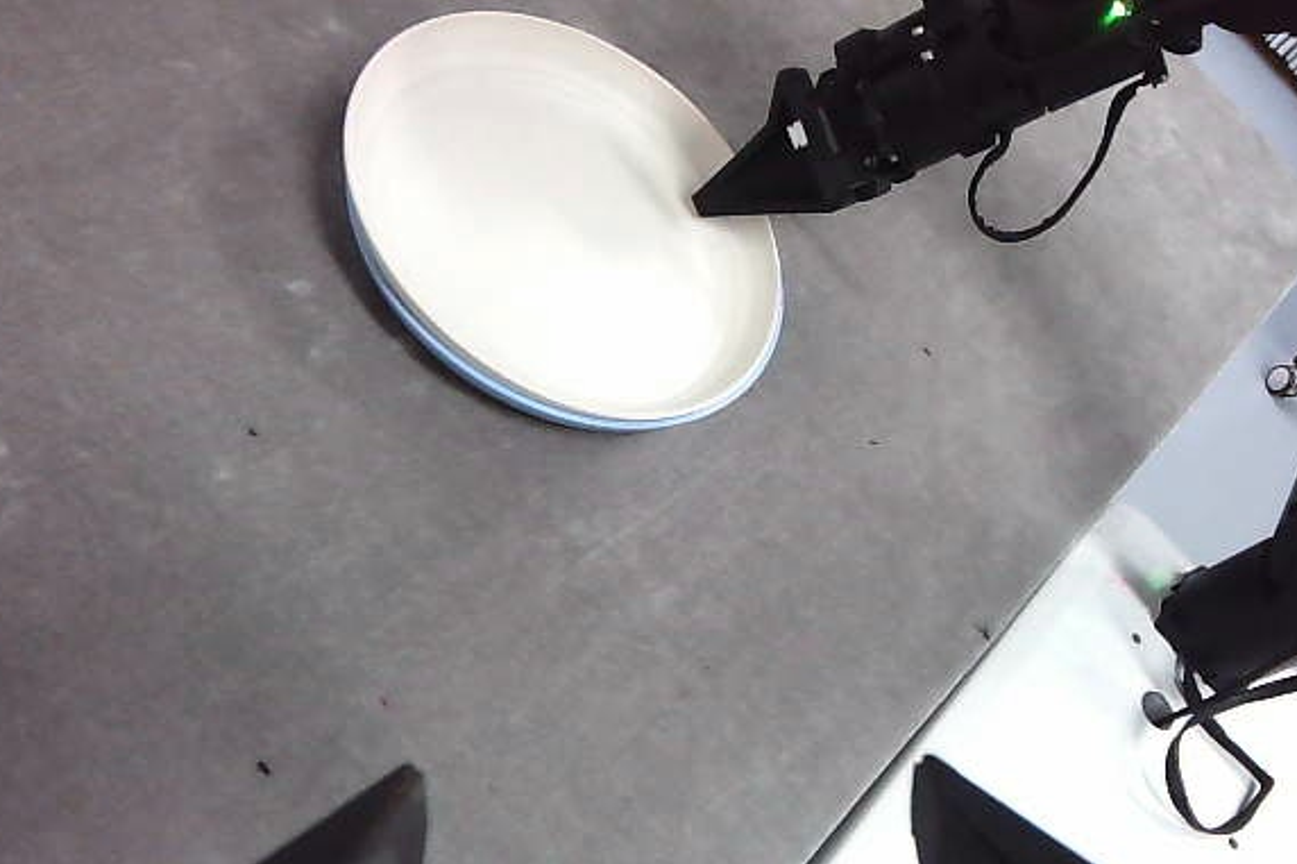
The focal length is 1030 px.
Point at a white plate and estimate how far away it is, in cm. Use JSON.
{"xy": [527, 166], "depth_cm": 49.0}
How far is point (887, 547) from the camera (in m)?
0.495
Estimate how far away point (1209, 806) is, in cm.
51.8
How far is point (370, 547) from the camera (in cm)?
37.8
